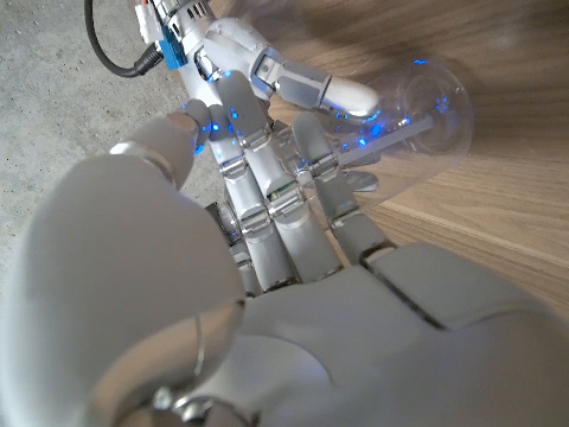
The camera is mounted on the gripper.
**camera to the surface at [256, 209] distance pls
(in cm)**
11.7 cm

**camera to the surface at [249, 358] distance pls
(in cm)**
5.6 cm

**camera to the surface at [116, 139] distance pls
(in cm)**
60.3 cm

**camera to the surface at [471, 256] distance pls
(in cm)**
27.0 cm

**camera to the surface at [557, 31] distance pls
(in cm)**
13.7 cm

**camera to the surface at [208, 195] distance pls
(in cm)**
75.8 cm

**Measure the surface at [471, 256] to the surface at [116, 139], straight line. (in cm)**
70.4 cm

